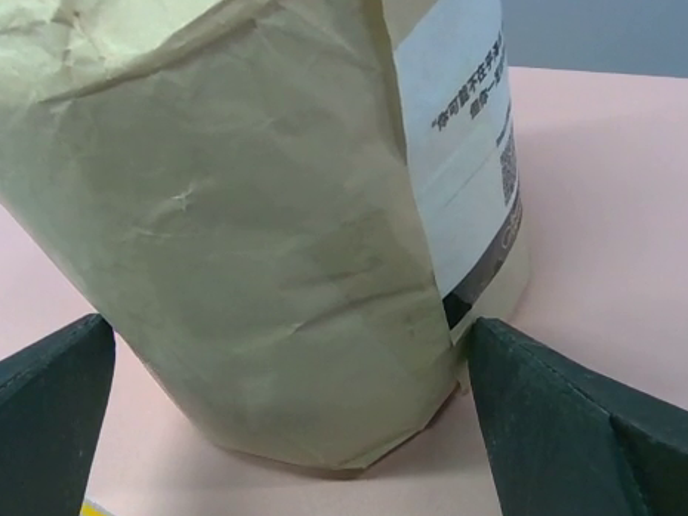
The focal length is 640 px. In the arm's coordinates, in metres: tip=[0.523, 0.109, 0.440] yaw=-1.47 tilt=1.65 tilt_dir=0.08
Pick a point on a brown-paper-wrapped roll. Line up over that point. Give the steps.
Brown-paper-wrapped roll: at (204, 70)
Where the gripper would land: (289, 329)
Gap right in the image ≈ 0.012 m (measured parallel to the ground, though from here the point appears left of the landing spot)
Gap up in the image ≈ -0.019 m (measured parallel to the ground, though from here the point appears above the landing spot)
Image right, in the arm's axes = (cos(yaw), sin(yaw)) = (cos(-1.47), sin(-1.47)) = (0.101, -0.995)
Image up, in the arm's axes = (-sin(yaw), cos(yaw)) = (0.995, 0.101)
Move = gap right × image right + gap up × image up = 0.012 × (0.101, -0.995) + (-0.019) × (0.995, 0.101) = (-0.018, -0.014) m
New position = tip + move = (0.523, 0.109) + (-0.018, -0.014) = (0.505, 0.095) m
Length of the move = √((-0.018)² + (-0.014)²) = 0.023 m
Already lined up (within 0.02 m)? 0.023 ≥ 0.02, so no
